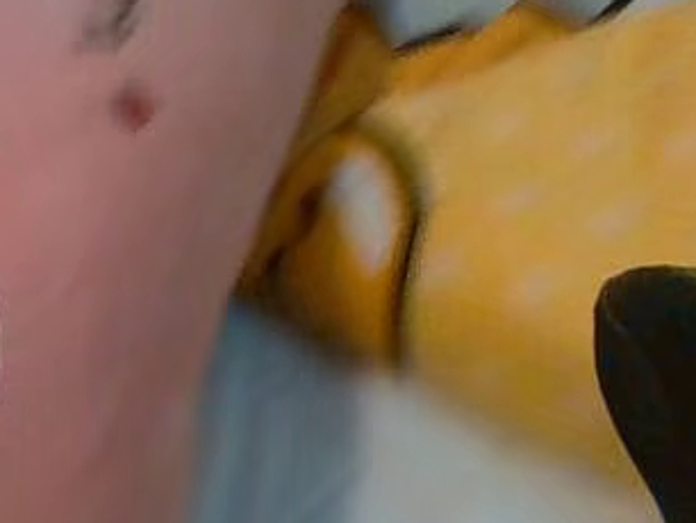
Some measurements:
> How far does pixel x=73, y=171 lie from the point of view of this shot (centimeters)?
21.1
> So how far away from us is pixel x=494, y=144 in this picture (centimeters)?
23.9
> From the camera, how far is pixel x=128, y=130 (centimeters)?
22.1
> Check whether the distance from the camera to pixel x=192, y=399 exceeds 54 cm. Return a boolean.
false
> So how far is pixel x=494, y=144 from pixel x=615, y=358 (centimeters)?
13.8
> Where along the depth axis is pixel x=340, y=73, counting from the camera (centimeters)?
31.2
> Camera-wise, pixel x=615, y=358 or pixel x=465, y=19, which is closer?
pixel x=615, y=358
